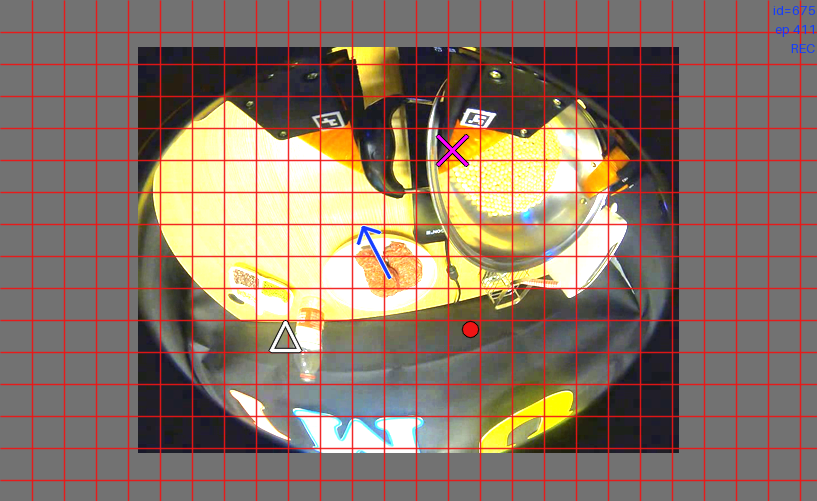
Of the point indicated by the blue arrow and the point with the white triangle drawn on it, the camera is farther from the point with the white triangle drawn on it.
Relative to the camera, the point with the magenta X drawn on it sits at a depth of 98 mm.
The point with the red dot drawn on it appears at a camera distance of 390 mm.
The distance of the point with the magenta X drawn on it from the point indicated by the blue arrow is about 204 mm.
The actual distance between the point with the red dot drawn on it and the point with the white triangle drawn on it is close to 525 mm.
